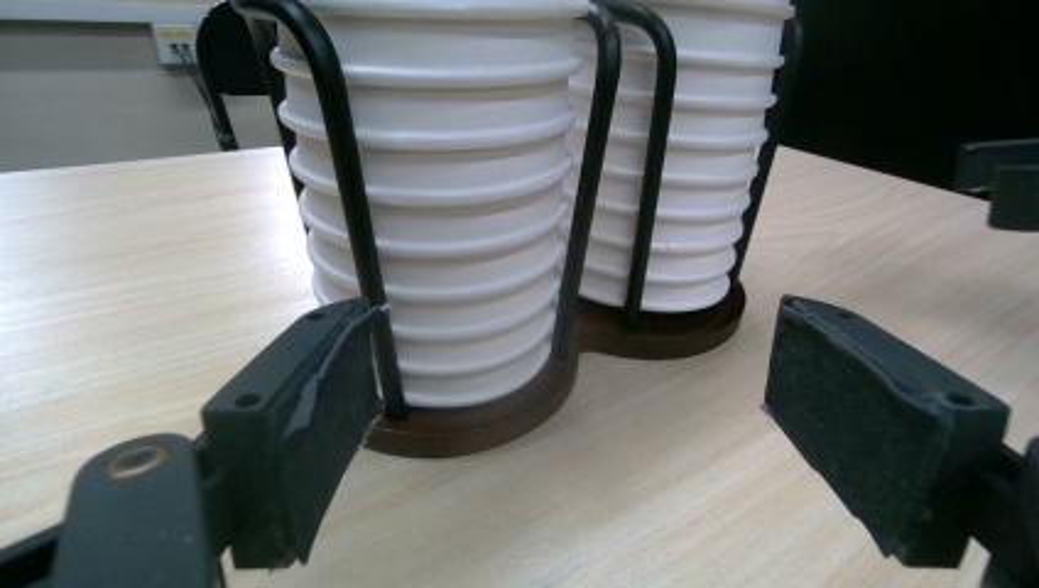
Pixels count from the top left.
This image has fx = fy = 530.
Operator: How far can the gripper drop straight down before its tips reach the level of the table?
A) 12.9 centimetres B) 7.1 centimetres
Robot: B)
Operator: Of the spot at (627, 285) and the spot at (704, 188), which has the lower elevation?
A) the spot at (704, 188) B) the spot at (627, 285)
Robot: B)
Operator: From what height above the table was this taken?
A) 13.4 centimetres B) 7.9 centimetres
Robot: A)
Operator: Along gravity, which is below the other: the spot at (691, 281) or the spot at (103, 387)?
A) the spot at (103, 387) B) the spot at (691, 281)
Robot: A)
